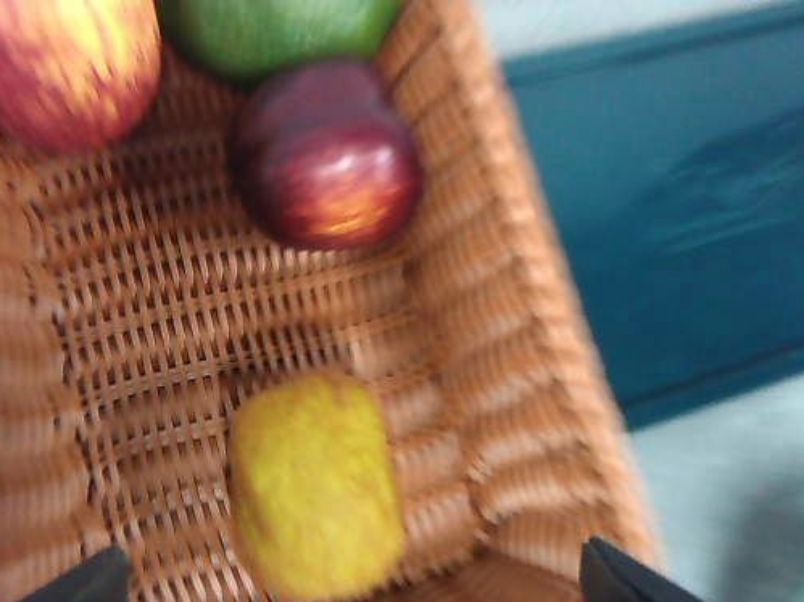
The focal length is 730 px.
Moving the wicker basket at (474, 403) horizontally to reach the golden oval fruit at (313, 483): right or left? left
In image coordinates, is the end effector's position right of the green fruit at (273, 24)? Yes.
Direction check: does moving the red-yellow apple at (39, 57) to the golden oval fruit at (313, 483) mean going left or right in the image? right
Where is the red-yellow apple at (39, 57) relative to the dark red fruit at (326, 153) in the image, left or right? left
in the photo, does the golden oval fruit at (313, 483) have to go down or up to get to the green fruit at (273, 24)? up
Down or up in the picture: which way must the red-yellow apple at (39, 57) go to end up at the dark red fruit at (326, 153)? down
